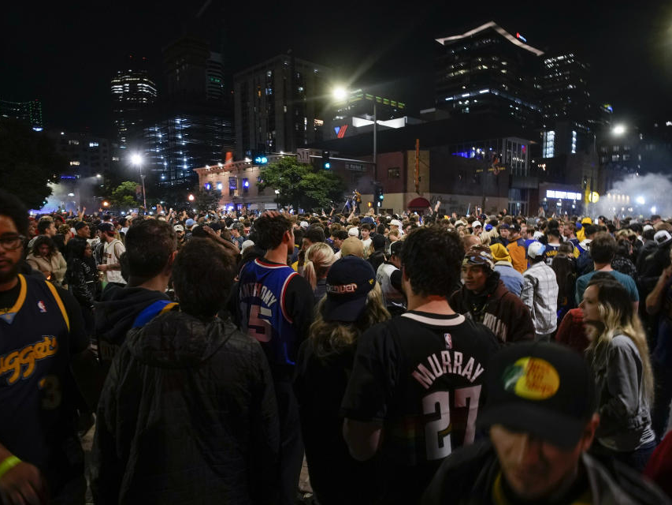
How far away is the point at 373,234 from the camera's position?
841cm

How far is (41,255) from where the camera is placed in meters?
6.94

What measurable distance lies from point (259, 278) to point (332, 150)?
65.4 meters

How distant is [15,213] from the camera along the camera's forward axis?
2391mm

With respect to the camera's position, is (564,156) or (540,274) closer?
(540,274)

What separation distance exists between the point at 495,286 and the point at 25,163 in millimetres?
42871

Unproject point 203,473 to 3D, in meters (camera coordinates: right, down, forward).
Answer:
(-0.66, 1.09, 1.93)

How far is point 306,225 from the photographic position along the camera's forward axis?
1289cm

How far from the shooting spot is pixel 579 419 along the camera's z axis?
43.0 inches

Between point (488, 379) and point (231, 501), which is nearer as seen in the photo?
point (488, 379)

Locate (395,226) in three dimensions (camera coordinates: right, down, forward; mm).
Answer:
(1635, -702, 10554)

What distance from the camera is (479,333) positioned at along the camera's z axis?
7.28 ft

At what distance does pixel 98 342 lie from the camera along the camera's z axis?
265 cm

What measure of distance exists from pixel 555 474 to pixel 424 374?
3.30ft

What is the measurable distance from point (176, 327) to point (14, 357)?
1.09 m

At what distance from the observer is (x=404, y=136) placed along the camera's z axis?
65.4m

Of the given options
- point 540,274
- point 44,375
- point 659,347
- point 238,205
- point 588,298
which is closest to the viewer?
point 44,375

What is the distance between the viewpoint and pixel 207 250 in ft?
7.02

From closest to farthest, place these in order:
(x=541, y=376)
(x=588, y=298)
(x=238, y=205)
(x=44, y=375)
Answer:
(x=541, y=376)
(x=44, y=375)
(x=588, y=298)
(x=238, y=205)

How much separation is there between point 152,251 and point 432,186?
52607 millimetres

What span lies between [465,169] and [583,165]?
123 ft

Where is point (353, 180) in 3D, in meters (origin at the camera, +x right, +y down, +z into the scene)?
(2.65, -10.99, 58.95)

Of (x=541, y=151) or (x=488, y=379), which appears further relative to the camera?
(x=541, y=151)
